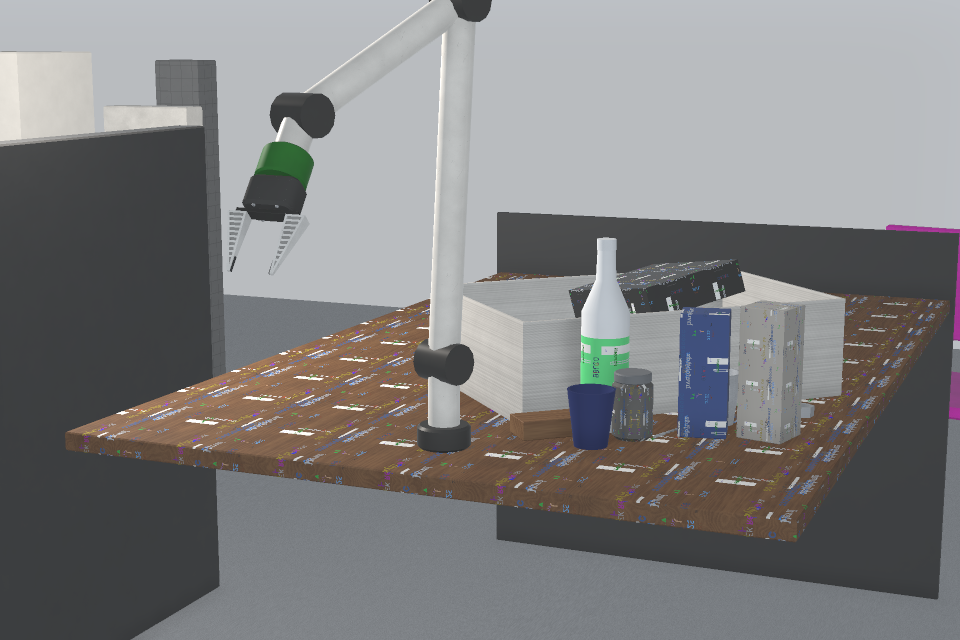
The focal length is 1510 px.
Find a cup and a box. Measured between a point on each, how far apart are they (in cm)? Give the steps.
Cup: at (591, 414), depth: about 225.0 cm
Box: at (704, 372), depth: about 231.5 cm
Gap in the image plane: about 18.8 cm
Depth gap = 231.5 - 225.0 = 6.5 cm
Distance = sqrt(gap in the image plane^2 + depth gap^2) = sqrt(18.8^2 + 6.5^2) = 19.9 cm
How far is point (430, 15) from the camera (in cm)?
215.3
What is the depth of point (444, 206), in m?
2.21
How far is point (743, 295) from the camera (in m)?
2.88
